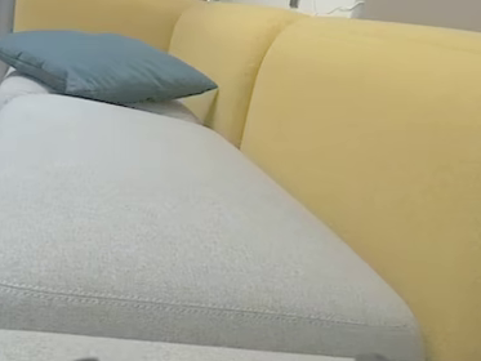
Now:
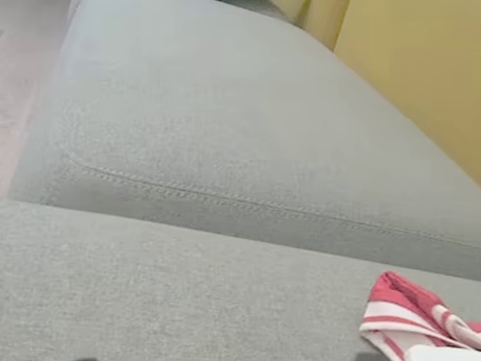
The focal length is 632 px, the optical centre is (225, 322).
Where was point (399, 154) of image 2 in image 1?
[291, 244]
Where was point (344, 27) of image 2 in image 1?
[248, 125]
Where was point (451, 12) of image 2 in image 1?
[335, 110]
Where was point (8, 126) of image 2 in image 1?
out of view
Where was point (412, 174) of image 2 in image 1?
[302, 262]
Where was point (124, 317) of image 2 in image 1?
out of view
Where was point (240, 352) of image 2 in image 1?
out of view
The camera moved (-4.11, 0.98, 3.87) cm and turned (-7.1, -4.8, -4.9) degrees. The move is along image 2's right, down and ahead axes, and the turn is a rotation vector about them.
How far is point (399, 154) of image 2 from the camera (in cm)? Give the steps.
In image 1: (291, 244)
Lens distortion: small
Without the rotation = (291, 244) rotated by (7.1, 4.8, 4.9) degrees = (357, 170)
Shift in x = 357 − 399 = -42 px
Pixels from centre = 357 − 225 = 132 px
Depth = (focal length × move right − pixels from centre × move ahead) / shift = (632 × (-4.11) − 132 × 3.87) / (-42) = (-2597.52 − 510.84) / (-42) = -3108.36 / (-42) = 74.0 cm
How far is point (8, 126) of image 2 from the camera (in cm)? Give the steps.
In image 1: out of view, so can't triangulate
Depth by eye ≈ 143.0 cm
